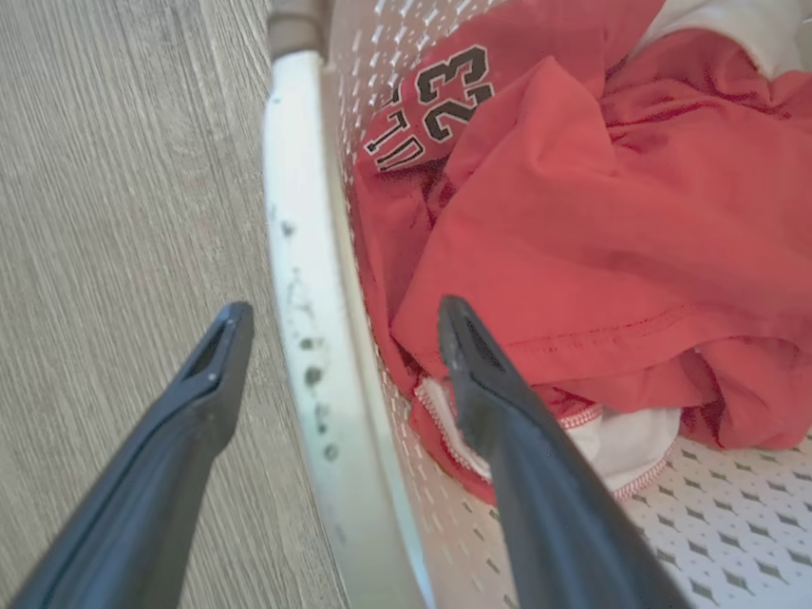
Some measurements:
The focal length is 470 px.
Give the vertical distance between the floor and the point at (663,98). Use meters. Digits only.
0.062

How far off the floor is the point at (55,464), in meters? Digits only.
0.000

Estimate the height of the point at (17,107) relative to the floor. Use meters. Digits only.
0.000

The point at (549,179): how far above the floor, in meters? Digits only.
0.093

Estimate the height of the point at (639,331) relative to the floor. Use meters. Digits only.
0.086

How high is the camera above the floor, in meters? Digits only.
0.243

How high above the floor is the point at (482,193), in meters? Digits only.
0.081

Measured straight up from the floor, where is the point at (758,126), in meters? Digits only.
0.074

